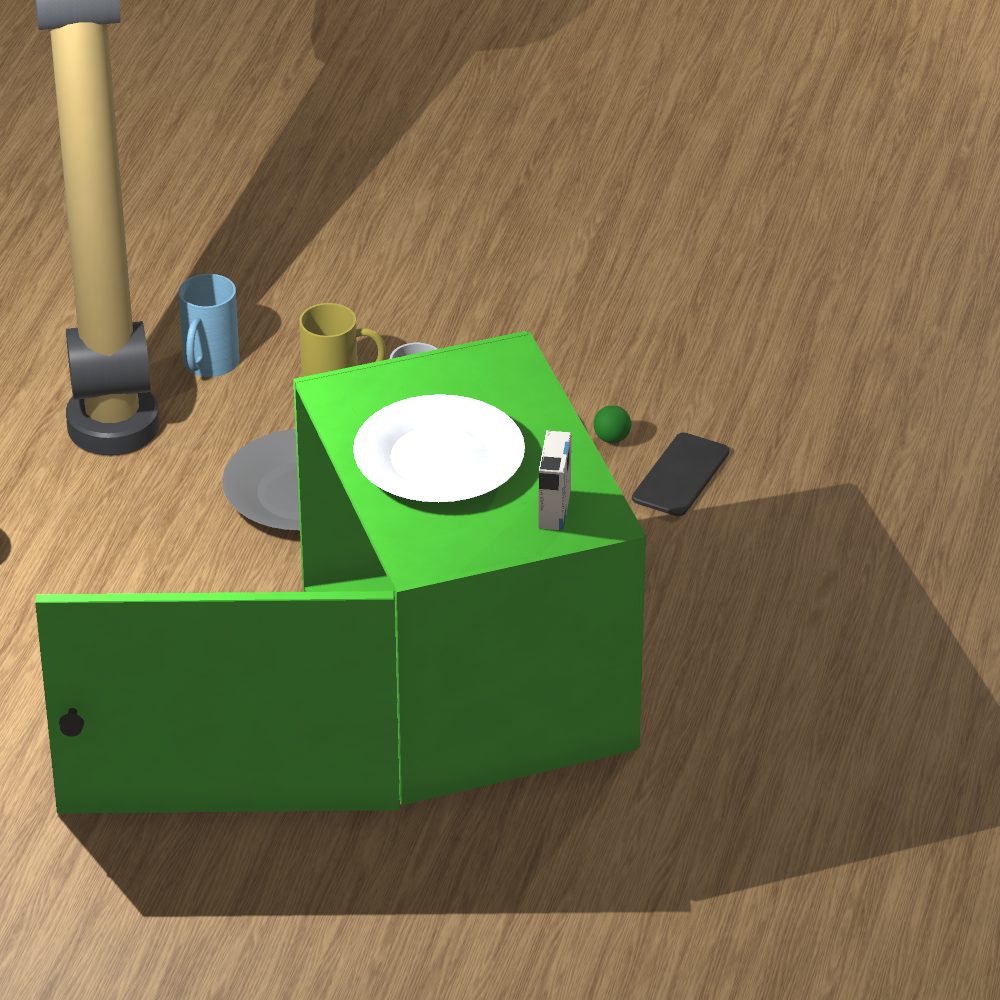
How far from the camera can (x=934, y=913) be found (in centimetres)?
424.4

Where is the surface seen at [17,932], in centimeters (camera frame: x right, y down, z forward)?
(-52.5, 47.0, 422.4)

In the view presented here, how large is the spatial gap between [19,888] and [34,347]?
3.225 feet

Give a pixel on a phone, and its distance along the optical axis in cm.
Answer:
(680, 474), 481.5 cm

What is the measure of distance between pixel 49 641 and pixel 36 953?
1.109 feet

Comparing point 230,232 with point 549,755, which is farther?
point 230,232

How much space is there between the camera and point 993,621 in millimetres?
4615

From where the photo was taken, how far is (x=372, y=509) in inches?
168.50

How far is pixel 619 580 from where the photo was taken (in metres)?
4.270

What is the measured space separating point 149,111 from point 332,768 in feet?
4.727

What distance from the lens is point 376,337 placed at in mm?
4910

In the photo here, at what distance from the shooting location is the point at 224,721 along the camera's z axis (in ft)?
14.027

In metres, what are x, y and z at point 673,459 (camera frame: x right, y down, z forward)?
(0.216, -0.050, 4.838)

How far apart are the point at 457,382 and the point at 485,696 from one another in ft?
1.254

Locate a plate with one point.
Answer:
(439, 448)

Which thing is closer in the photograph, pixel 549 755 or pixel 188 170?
pixel 549 755

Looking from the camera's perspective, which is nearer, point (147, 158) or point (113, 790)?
point (113, 790)

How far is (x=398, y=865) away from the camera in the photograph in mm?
4302

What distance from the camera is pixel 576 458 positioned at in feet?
14.266
